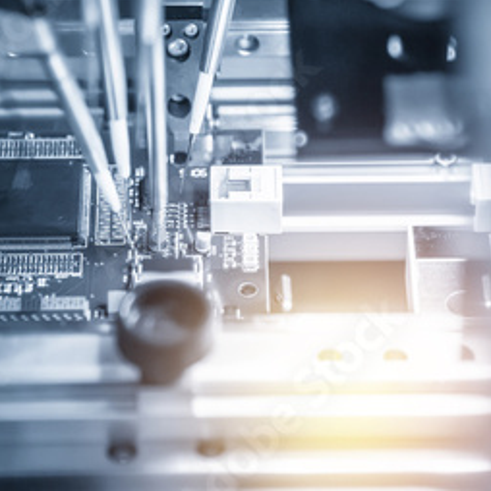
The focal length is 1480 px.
The black knob seen at (165, 329) or the surface mount component seen at (26, 203), which one's closer? -> the black knob
Edge to edge, how wide is the black knob seen at (165, 329), in centimeters? -> 1.5 centimeters
